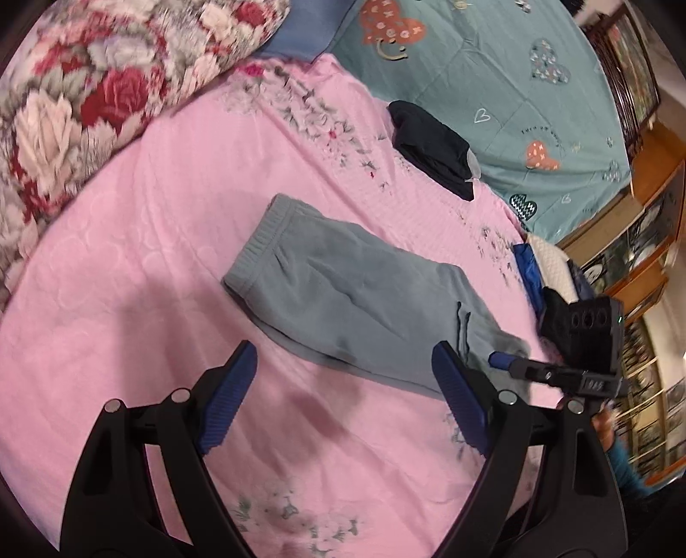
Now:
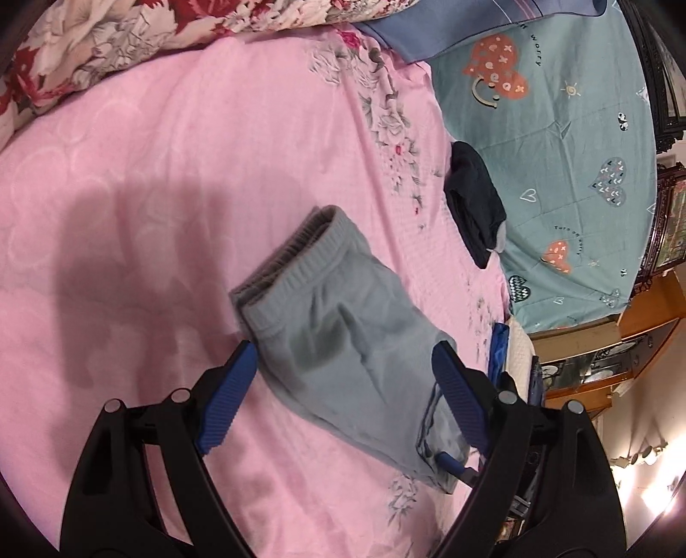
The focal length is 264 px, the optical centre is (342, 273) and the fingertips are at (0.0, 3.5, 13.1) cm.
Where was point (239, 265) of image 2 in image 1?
[221, 260]
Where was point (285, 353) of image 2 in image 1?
[271, 304]
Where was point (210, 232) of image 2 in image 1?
[192, 245]
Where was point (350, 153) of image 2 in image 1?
[285, 155]
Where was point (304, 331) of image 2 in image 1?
[283, 286]
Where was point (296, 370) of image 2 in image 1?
[287, 317]
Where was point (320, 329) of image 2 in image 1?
[298, 283]
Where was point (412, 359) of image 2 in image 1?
[415, 293]
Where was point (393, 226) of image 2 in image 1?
[350, 193]
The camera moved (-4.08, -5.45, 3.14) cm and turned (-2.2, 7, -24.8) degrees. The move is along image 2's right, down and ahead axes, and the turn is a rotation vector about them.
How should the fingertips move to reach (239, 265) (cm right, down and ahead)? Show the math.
Match in image 1: (221, 260)
Lens distortion: too large to triangulate
Depth ≈ 14.0 cm
Right of the camera ≈ -5.8 cm
Down from the camera ≈ -0.4 cm
From the fingertips = (right, down, depth) - fingertips = (-5.8, -0.4, 14.0) - (0.0, 3.5, 13.1) = (-5.8, -3.9, 0.9) cm
If I closed now, would that point be between the fingertips? no
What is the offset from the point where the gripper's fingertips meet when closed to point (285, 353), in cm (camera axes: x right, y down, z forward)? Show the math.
Match in image 1: (271, 304)
Lens distortion: small
With the camera's turn undone = (271, 304) rotated by (2.2, -7, 24.8) degrees = (232, 254)
Shift in y = 254 - 353 = -99 px
Pixels from centre = 254 - 273 = -19 px
Depth = (focal length * move down - pixels from centre * move ahead) / shift = (264 * (-5.45) - (-19) * 3.14) / (-99) = (-1438.8 - (-59.66)) / (-99) = -1379.14 / (-99) = 13.9 cm
Right of the camera ≈ -3.2 cm
Down from the camera ≈ 4.4 cm
From the fingertips = (right, down, depth) - fingertips = (-3.2, 4.4, 13.9) - (0.0, 3.5, 13.1) = (-3.2, 0.9, 0.8) cm
If I closed now, would that point be between the fingertips? maybe
